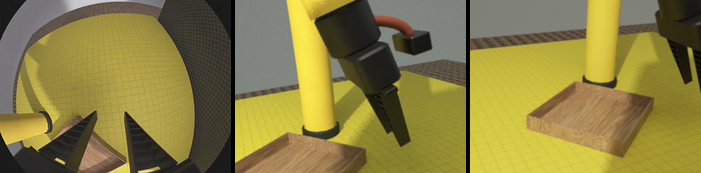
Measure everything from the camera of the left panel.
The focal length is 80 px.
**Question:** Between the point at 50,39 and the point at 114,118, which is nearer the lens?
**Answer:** point at 114,118

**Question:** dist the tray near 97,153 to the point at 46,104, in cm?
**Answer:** 25.5

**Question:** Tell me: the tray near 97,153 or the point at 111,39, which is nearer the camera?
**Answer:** tray near 97,153

